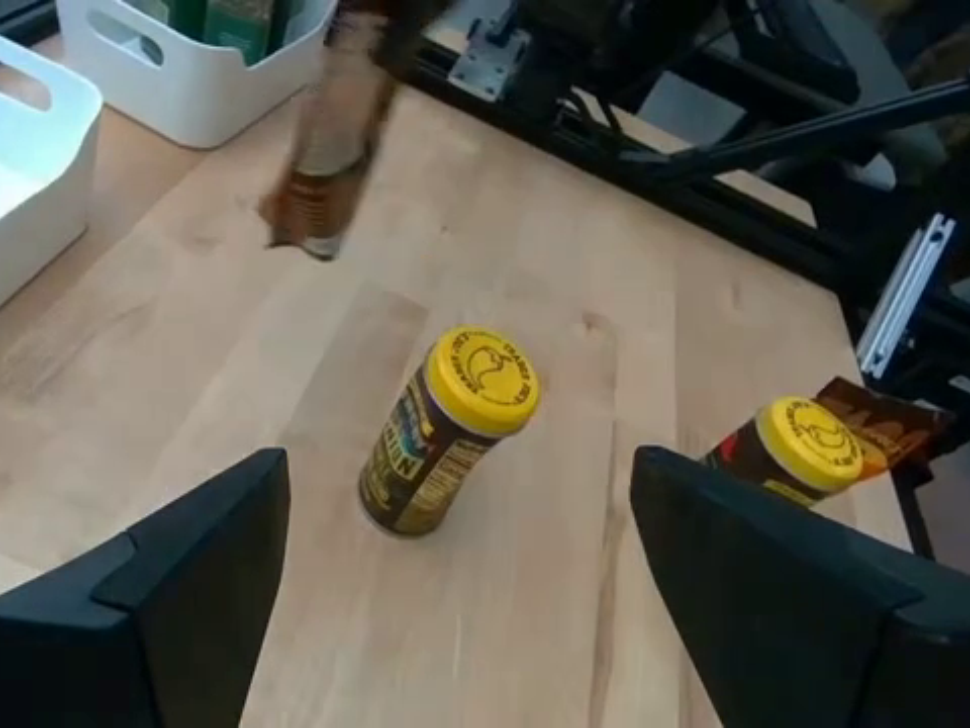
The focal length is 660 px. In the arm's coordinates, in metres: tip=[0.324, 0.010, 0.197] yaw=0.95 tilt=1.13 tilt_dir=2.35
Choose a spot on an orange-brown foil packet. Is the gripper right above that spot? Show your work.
Orange-brown foil packet: at (318, 164)
Spot straight below the gripper: below the image
Error right in the image: about -0.025 m
Error up in the image: about 0.175 m
Image right, in the arm's axes = (cos(yaw), sin(yaw)) = (cos(0.95), sin(0.95)) = (0.582, 0.813)
Image up, in the arm's axes = (-sin(yaw), cos(yaw)) = (-0.813, 0.582)
Move = error right * image right + error up * image up = -0.025 * (0.582, 0.813) + 0.175 * (-0.813, 0.582) = (-0.157, 0.082) m
Target = tip + move = (0.324, 0.010) + (-0.157, 0.082) = (0.167, 0.092) m
Length of the move = sqrt((-0.157)^2 + 0.082^2) = 0.177 m
Lined up (within 0.02 m)? 0.177 >= 0.02, so no
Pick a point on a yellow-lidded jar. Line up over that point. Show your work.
Yellow-lidded jar: at (447, 429)
Spot straight below the gripper: below the image
Error right in the image: about 0.049 m
Error up in the image: about 0.102 m
Image right, in the arm's axes = (cos(yaw), sin(yaw)) = (cos(0.95), sin(0.95)) = (0.582, 0.813)
Image up, in the arm's axes = (-sin(yaw), cos(yaw)) = (-0.813, 0.582)
Move = error right * image right + error up * image up = 0.049 * (0.582, 0.813) + 0.102 * (-0.813, 0.582) = (-0.054, 0.099) m
Target = tip + move = (0.324, 0.010) + (-0.054, 0.099) = (0.270, 0.109) m
Length of the move = sqrt((-0.054)^2 + 0.099^2) = 0.113 m
Lined up already (within 0.02 m)? 0.113 >= 0.02, so no
